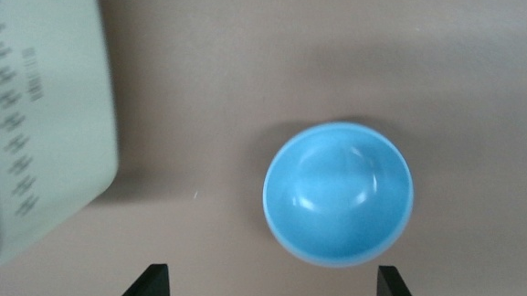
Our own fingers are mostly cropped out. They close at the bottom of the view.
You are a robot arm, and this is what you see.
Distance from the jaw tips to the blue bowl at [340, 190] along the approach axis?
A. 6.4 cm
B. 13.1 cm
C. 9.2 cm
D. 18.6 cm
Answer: D
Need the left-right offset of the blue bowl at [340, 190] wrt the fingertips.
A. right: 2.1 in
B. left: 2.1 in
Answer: A
